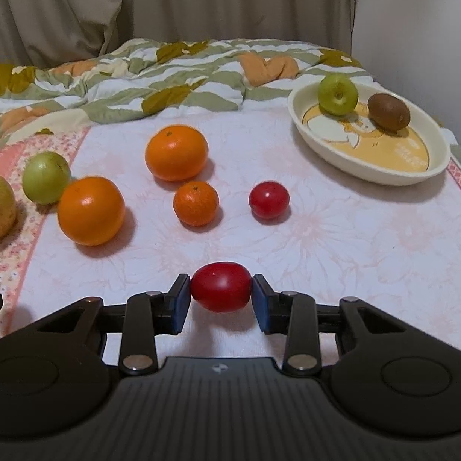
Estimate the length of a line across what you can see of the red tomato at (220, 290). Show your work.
Actual size ≈ 2.5 cm
Edges: (220, 262), (220, 312)
Size in pixels = 312 − 262 = 50 px
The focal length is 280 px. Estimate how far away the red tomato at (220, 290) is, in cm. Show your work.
Depth = focal length × actual size / size in pixels = 280 × 2.5 / 50 = 14.0 cm
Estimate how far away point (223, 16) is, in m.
1.136
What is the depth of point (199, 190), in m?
0.213
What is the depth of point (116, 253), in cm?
21.5
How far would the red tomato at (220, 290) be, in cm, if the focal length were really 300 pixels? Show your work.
Depth = focal length × actual size / size in pixels = 300 × 2.5 / 50 = 15.0 cm
